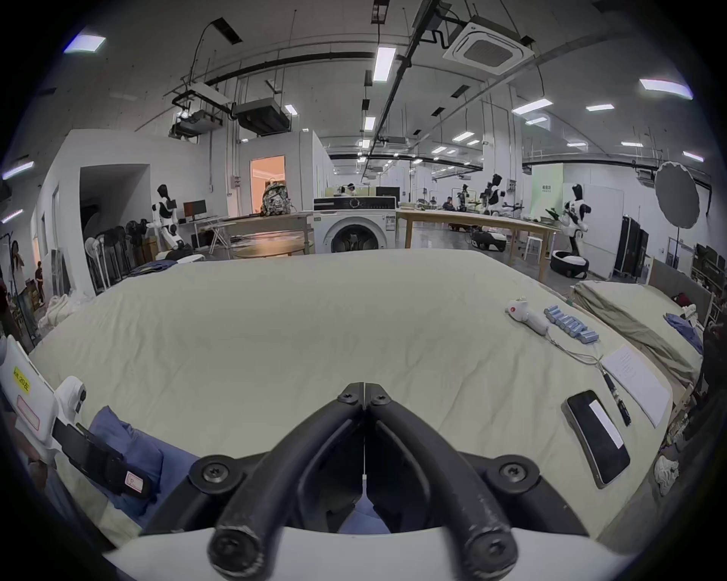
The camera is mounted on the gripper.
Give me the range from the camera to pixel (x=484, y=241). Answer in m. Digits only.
3.72
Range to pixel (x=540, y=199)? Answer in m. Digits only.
3.50
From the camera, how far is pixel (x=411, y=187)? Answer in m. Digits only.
7.50
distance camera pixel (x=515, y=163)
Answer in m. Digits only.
4.68
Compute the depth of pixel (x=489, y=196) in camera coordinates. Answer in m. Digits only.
3.60
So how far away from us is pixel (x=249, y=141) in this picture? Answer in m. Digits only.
4.93
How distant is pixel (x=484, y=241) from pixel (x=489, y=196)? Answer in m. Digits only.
0.97
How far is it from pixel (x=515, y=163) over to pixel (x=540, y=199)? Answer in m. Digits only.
2.25
